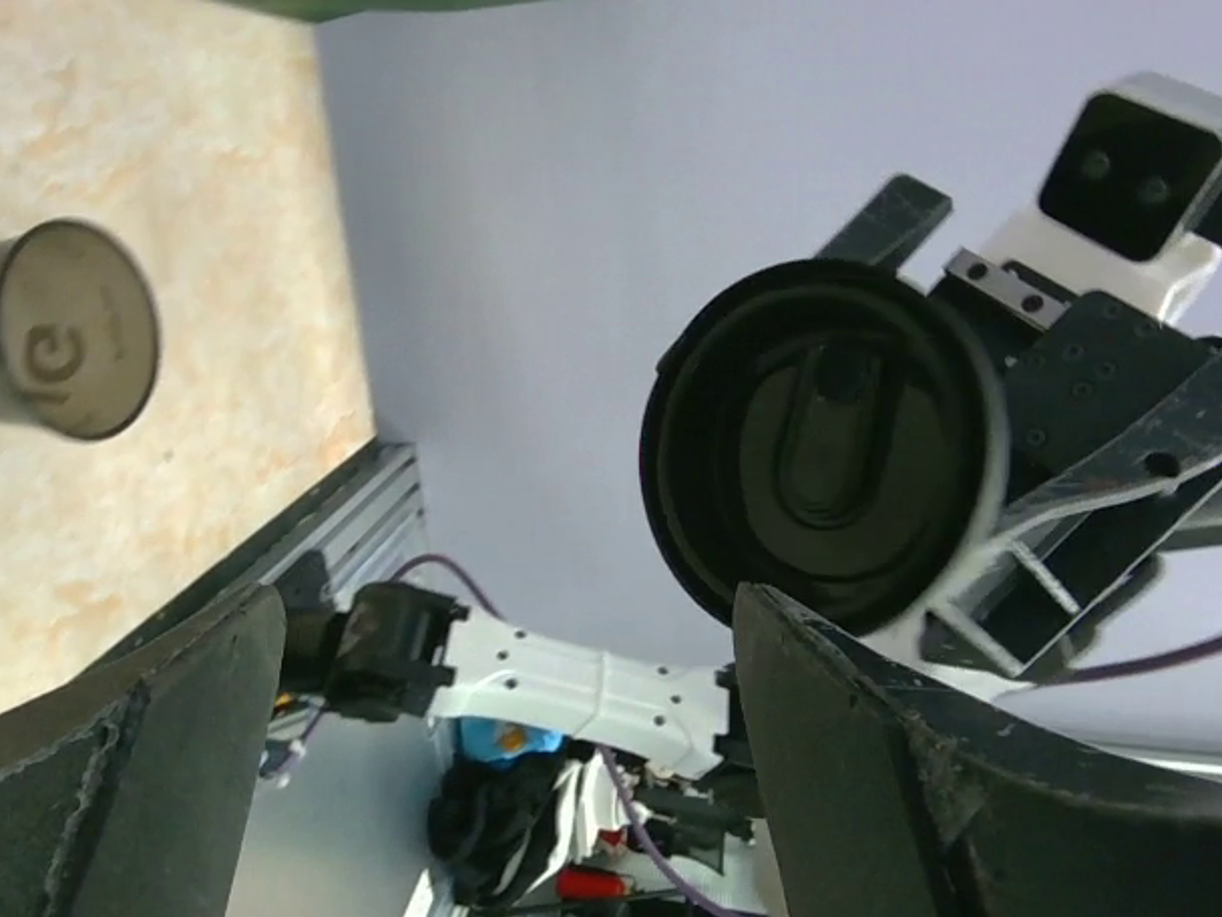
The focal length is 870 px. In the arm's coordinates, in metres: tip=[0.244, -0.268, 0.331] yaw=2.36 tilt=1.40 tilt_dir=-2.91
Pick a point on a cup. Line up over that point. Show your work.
Cup: at (9, 326)
Going straight down, the gripper lands: left of the picture
Gap right in the picture ≈ 0.093 m
Gap up in the picture ≈ 0.095 m
Picture right, in the arm's axes = (cos(yaw), sin(yaw)) = (cos(2.36), sin(2.36)) = (-0.710, 0.704)
Picture up, in the arm's axes = (-sin(yaw), cos(yaw)) = (-0.704, -0.710)
Move = gap right × picture right + gap up × picture up = 0.093 × (-0.710, 0.704) + 0.095 × (-0.704, -0.710) = (-0.133, -0.002) m
New position = tip + move = (0.244, -0.268) + (-0.133, -0.002) = (0.111, -0.270) m
Distance to move = √((-0.133)² + (-0.002)²) = 0.133 m
Lined up to begin with (within 0.02 m)? 0.133 ≥ 0.02, so no
